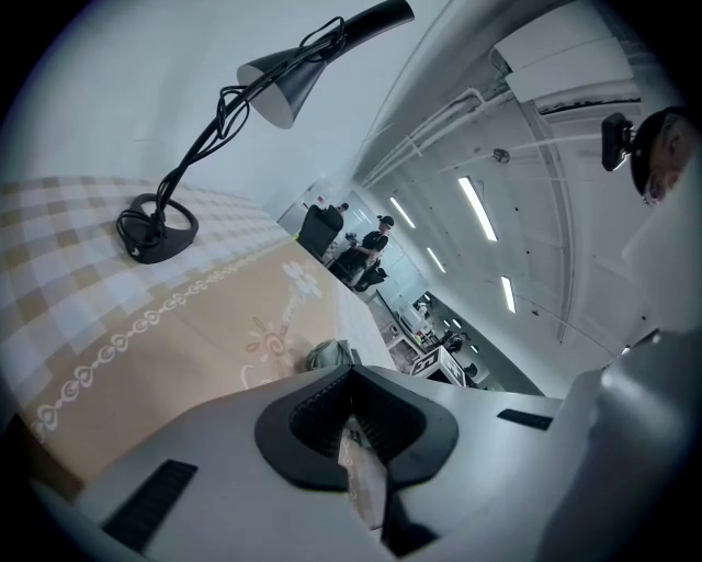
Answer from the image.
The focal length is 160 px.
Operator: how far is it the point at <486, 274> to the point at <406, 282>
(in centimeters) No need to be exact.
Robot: 254
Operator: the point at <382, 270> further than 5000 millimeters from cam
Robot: no
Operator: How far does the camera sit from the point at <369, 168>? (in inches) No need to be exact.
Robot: 170
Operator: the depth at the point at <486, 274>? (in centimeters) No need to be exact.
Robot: 423
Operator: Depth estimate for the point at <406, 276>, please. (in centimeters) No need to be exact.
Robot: 492
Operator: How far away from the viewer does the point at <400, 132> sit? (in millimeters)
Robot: 2440
